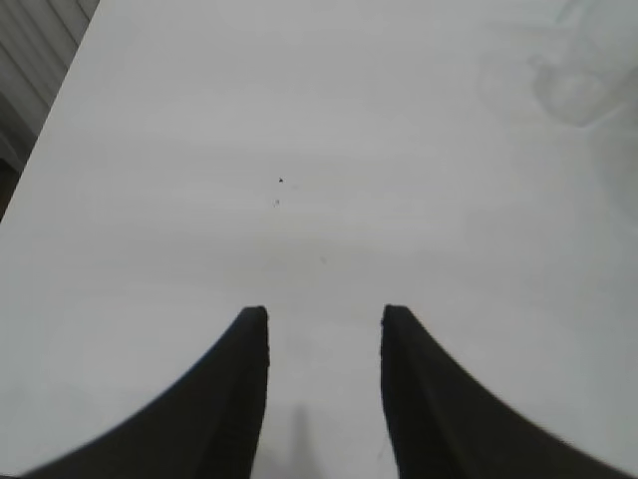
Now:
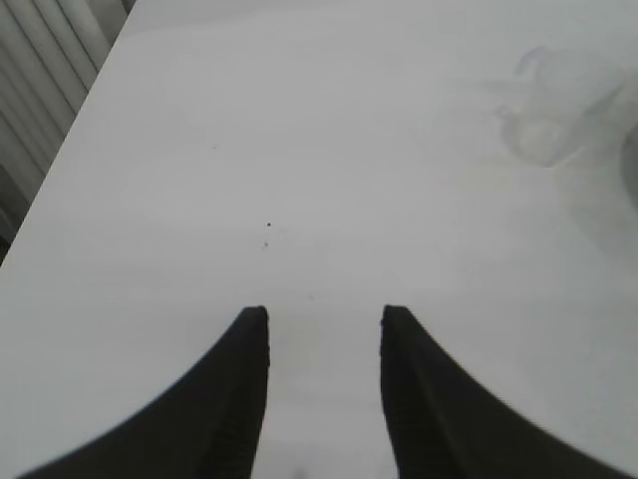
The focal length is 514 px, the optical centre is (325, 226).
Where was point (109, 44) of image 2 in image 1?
out of view
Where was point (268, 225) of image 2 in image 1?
[280, 181]
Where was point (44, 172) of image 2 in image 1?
[46, 103]
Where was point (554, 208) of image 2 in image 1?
[584, 174]
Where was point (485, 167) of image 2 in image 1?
[514, 125]
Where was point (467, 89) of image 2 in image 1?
[500, 34]
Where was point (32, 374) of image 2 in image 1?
[39, 325]
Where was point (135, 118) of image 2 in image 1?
[140, 53]
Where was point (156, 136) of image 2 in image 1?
[162, 74]
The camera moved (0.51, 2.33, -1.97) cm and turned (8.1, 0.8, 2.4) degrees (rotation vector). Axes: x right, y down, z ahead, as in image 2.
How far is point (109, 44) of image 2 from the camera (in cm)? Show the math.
In image 1: out of view, so can't triangulate
Estimated depth ~ 62.1 cm
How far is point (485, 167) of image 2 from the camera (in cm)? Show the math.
In image 1: (514, 125)
Lens distortion: small
Without the rotation = (514, 125) rotated by (-8.1, -0.8, -2.4) degrees = (500, 192)
Parallax in y = 192 - 167 = 25 px
Pixels from centre = 192 - 226 = -34 px
Depth = (focal length * move down - pixels from centre * move ahead) / parallax = (514 * 2.33 - (-34) * (-1.97)) / 25 = (1197.62 - 66.98) / 25 = 1130.64 / 25 = 45.2 cm
